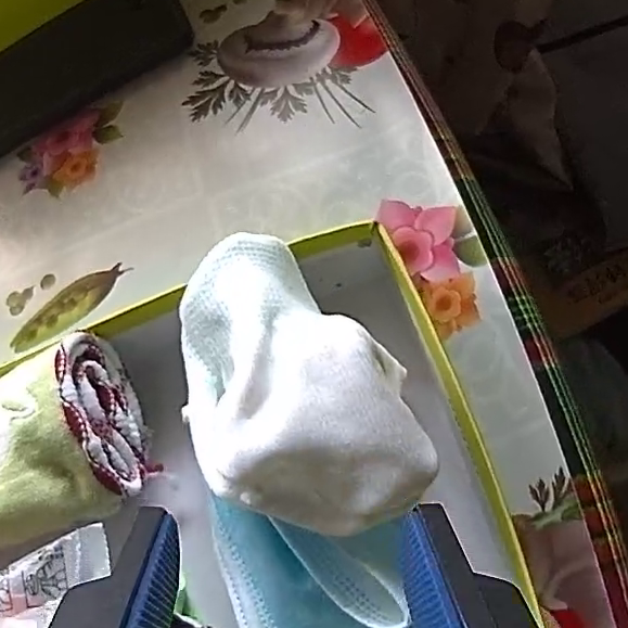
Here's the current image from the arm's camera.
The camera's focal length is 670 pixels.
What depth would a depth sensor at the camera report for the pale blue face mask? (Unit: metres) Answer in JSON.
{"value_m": 0.172}
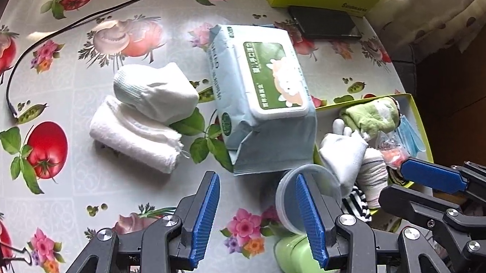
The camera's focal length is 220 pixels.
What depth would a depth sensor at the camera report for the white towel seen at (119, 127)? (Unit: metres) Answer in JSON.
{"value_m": 0.193}
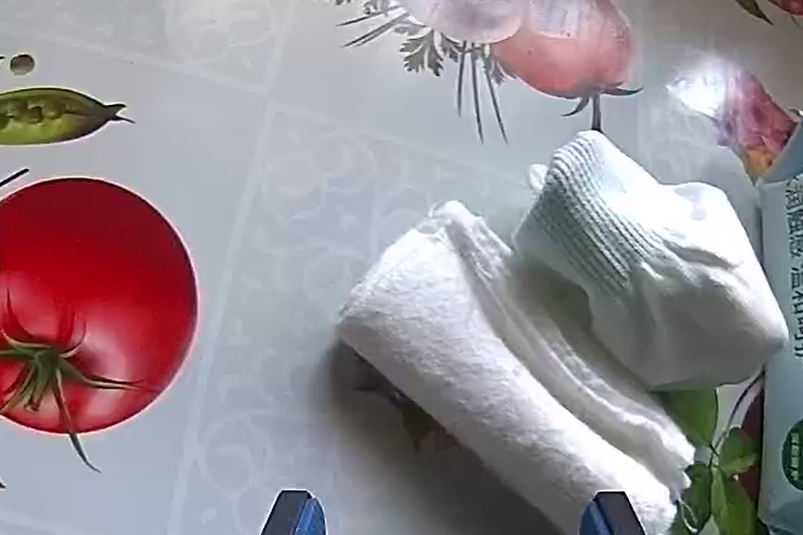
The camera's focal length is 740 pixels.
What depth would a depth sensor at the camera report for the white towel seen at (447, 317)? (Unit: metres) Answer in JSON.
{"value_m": 0.187}
